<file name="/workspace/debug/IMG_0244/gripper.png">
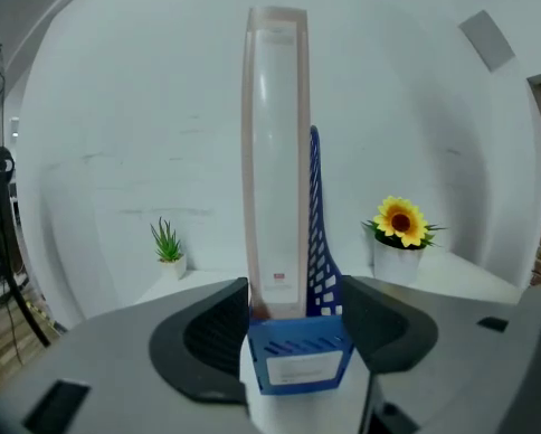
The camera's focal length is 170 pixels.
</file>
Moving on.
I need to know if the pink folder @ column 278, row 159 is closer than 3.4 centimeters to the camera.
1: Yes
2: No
2
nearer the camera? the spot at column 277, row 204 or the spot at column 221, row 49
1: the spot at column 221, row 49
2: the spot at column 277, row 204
2
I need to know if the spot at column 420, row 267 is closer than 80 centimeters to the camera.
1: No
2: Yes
2
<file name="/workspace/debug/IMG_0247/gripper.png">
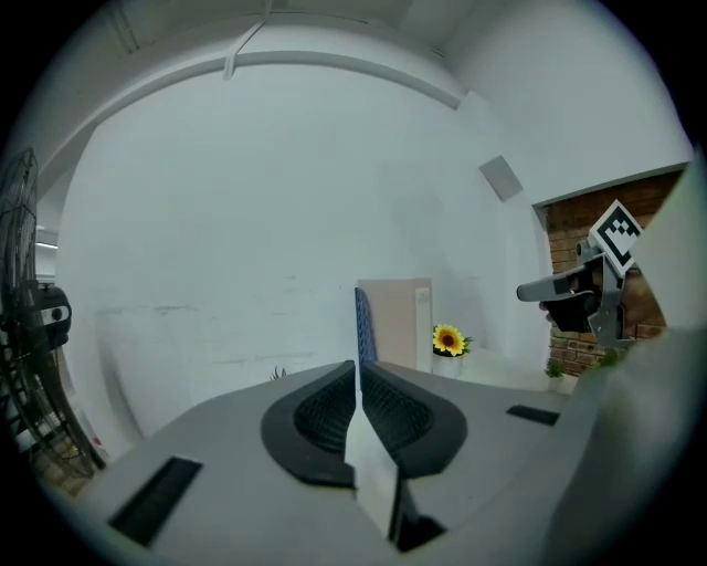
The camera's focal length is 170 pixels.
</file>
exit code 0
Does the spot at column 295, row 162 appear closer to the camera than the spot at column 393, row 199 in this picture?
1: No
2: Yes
2
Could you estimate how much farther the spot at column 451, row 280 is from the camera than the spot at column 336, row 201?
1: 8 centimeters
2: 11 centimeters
2
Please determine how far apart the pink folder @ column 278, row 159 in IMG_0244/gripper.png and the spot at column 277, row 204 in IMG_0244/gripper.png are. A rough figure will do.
2 centimeters
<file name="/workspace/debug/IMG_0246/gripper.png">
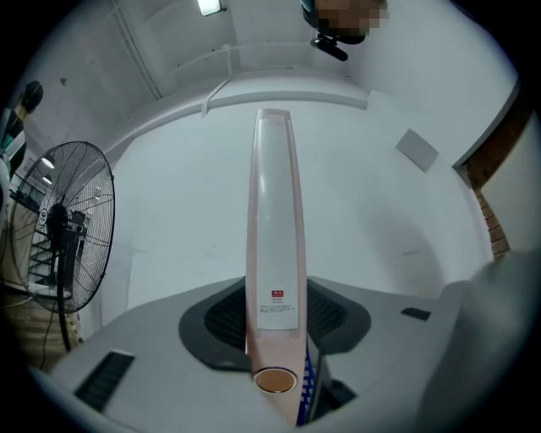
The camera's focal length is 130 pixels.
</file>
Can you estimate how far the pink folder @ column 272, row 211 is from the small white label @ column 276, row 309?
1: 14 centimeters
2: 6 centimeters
2
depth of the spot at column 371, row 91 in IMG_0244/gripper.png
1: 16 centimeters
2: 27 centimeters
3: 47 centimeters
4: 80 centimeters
2
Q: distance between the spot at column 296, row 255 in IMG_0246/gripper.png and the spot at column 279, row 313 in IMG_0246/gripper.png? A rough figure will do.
4 centimeters
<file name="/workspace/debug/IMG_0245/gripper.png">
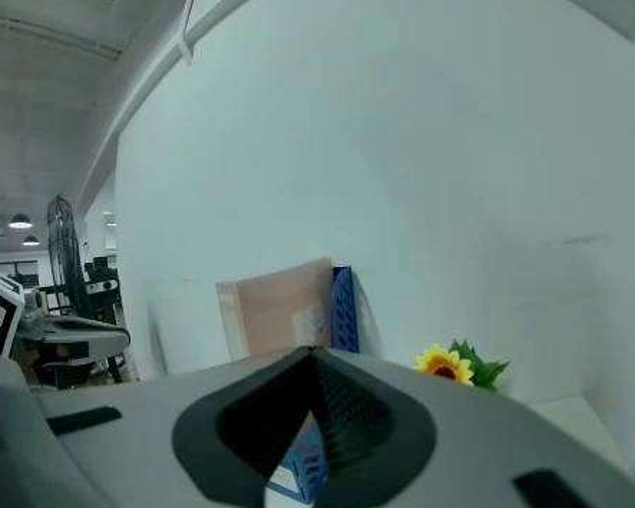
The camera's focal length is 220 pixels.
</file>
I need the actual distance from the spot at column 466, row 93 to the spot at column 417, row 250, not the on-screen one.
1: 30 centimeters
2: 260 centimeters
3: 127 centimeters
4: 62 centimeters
1
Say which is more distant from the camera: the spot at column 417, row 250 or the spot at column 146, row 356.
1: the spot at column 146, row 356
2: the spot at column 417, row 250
1
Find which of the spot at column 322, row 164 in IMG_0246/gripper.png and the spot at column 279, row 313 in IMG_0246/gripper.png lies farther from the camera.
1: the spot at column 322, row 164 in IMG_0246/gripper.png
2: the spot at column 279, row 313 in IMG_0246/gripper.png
1
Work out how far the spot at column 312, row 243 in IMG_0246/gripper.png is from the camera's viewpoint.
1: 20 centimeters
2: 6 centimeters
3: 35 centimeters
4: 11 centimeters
3
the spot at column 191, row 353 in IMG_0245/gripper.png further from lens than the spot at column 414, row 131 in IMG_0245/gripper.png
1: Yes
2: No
1
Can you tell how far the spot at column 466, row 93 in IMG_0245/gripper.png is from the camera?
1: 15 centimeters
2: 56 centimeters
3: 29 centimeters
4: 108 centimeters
3
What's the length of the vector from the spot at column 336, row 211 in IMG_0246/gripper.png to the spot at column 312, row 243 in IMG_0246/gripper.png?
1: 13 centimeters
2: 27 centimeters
1
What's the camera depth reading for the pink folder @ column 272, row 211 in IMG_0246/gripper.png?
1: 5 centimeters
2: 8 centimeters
2
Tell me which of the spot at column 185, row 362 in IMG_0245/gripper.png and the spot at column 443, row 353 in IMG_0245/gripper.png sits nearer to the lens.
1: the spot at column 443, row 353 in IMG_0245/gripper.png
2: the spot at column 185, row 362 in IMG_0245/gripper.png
1
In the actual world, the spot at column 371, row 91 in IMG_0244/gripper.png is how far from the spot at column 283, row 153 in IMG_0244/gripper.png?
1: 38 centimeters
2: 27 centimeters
1
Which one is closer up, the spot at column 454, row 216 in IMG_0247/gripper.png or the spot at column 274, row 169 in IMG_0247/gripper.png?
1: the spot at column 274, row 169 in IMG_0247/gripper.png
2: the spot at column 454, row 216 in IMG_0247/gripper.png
1
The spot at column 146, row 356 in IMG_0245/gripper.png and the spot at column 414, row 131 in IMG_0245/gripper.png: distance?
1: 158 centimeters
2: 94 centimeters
1
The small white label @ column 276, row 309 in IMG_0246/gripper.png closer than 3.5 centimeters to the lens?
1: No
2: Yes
1
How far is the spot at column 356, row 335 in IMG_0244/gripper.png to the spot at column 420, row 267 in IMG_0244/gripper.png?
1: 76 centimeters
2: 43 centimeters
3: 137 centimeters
2
